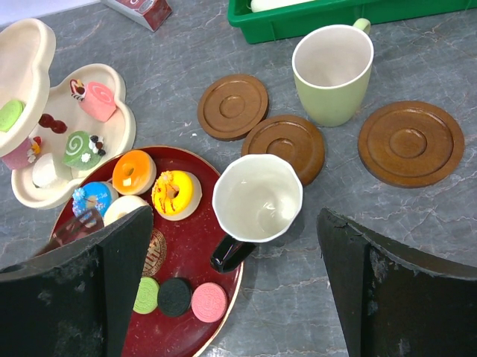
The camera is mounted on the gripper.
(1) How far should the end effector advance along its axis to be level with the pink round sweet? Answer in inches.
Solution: 1.2 inches
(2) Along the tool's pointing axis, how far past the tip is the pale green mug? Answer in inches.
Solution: 9.8 inches
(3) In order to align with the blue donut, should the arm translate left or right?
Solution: left
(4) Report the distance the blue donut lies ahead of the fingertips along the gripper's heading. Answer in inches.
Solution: 6.7 inches
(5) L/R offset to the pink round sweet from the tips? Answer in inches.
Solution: 1.2 inches to the left
